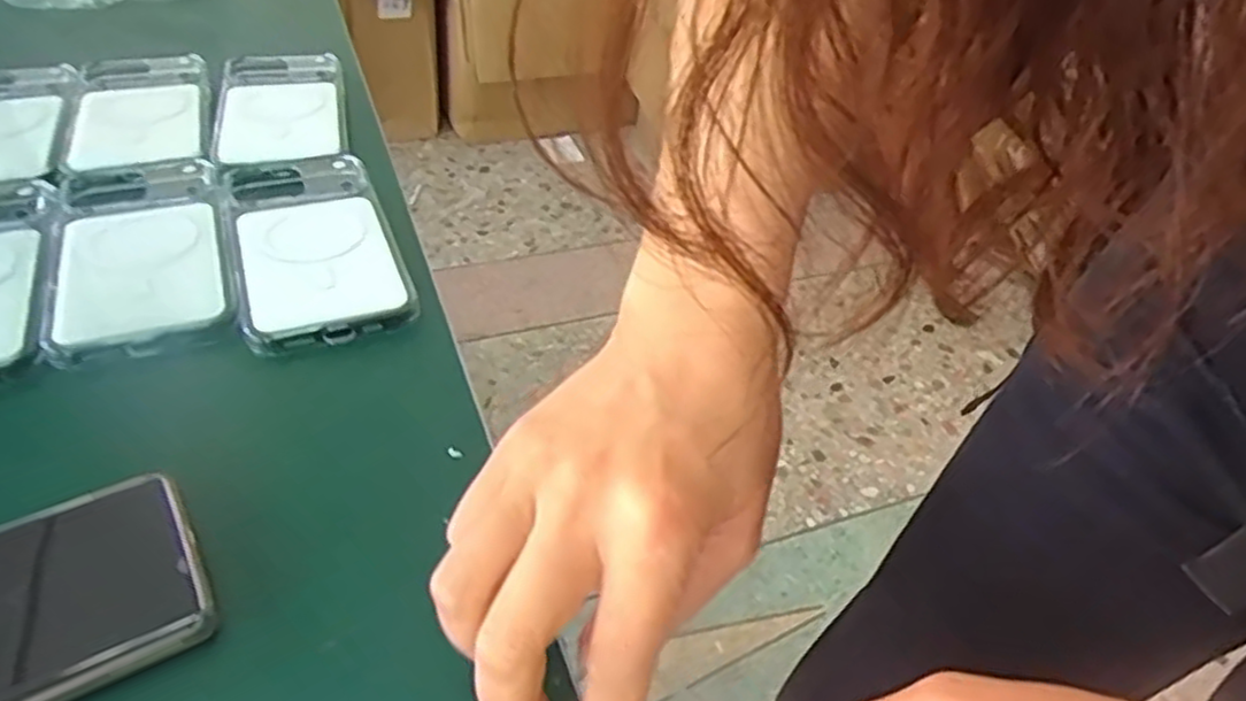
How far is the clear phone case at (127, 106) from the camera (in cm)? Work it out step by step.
Opposite edges: (74, 116), (208, 116)
Real size: about 8.7 cm
Apparent size = 208 - 74 = 134 px
Focal length: about 810 px
Depth = focal length * real size / apparent size = 810 * 8.7 / 134 = 52.6 cm
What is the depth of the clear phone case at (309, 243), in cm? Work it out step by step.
Opposite edges: (305, 159), (334, 345)
Real size: about 10.1 cm
Apparent size = sqrt((334 - 305)^2 + (345 - 159)^2) = 188 px
Depth = focal length * real size / apparent size = 810 * 10.1 / 188 = 43.5 cm
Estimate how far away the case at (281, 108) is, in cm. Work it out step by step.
Opposite edges: (217, 108), (345, 108)
Real size: about 8.6 cm
Apparent size = 345 - 217 = 128 px
Depth = focal length * real size / apparent size = 810 * 8.6 / 128 = 54.4 cm
